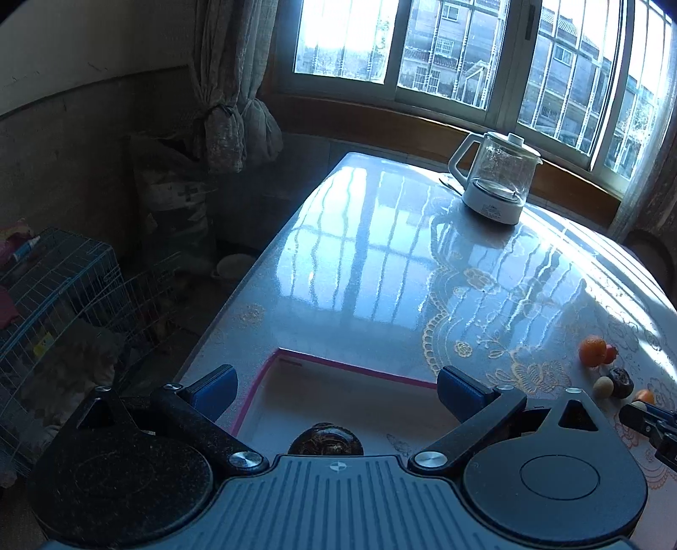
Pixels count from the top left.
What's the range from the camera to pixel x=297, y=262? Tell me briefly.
Pixel x=297, y=262 lies at roughly 37.5 centimetres from the camera.

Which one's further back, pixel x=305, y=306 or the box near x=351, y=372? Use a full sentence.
Between the box near x=351, y=372 and pixel x=305, y=306, the one that lies farther from the camera is pixel x=305, y=306.

